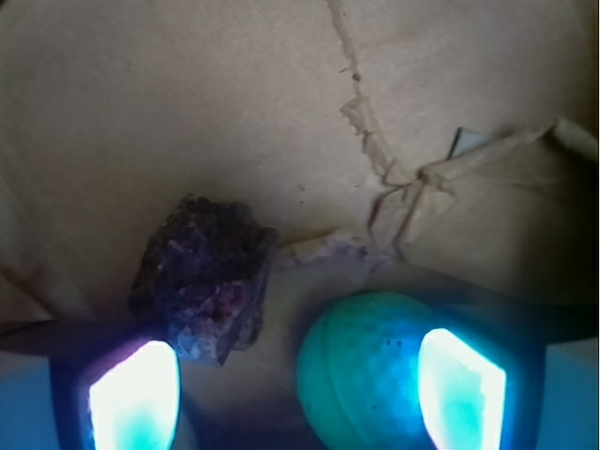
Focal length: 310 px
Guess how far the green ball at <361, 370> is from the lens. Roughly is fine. ~3 inches
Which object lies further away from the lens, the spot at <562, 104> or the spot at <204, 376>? The spot at <204, 376>
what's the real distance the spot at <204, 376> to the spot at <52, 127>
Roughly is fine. ~3 inches
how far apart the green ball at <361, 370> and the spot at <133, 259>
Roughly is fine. ~3 inches
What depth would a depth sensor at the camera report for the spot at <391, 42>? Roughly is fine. ~3 inches
